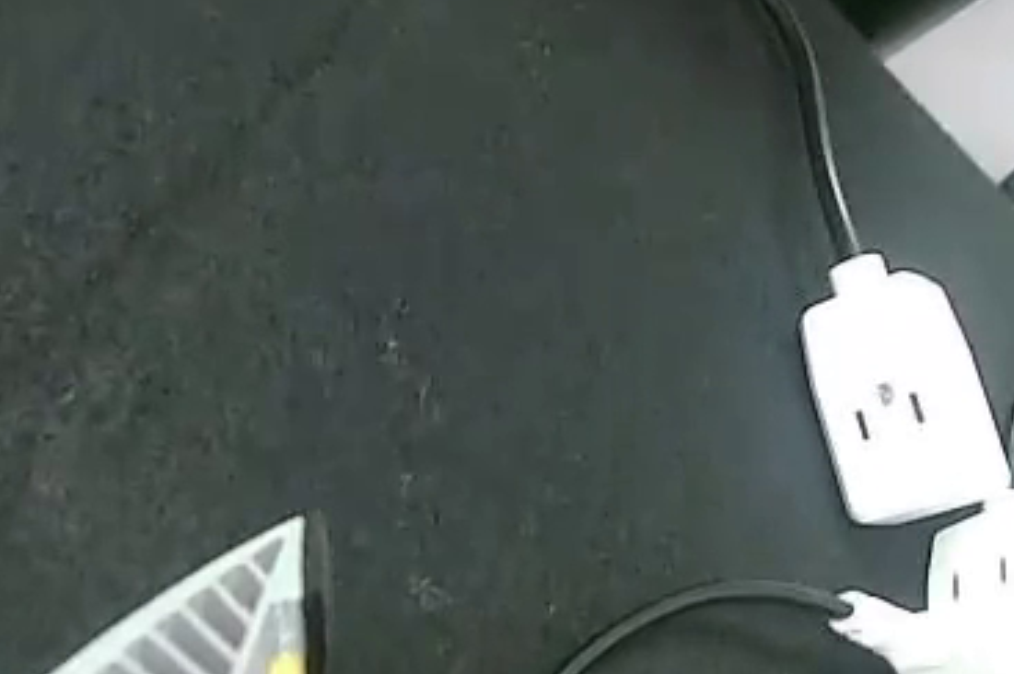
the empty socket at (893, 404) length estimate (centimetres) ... 5.9
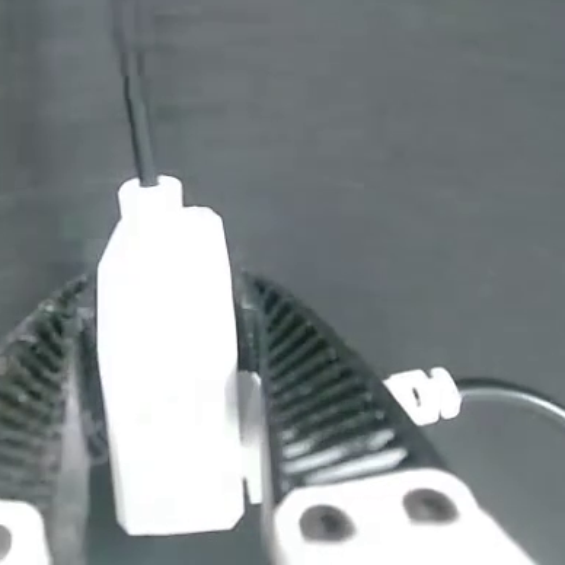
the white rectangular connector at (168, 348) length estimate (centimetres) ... 6.6
